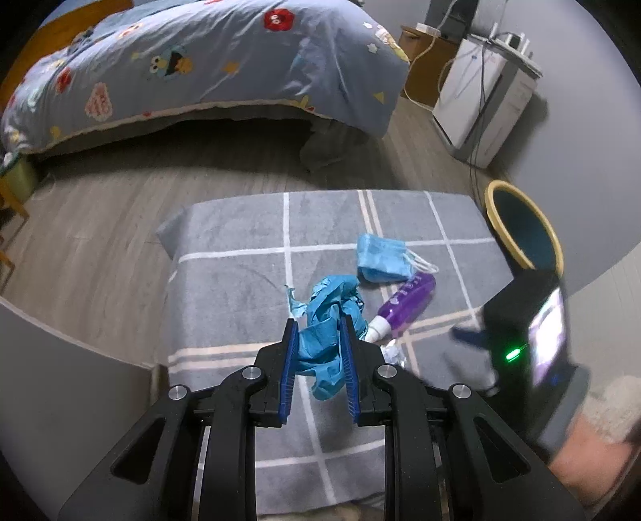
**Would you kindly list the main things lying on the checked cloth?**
Face mask, purple bottle, crumpled blue item, small whitish item

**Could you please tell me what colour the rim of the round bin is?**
Yellow

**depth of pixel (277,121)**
It's 857 mm away.

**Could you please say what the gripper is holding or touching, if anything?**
The gripper's jaws are on either side of a crumpled blue item, though it isn't clear whether they are gripping it.

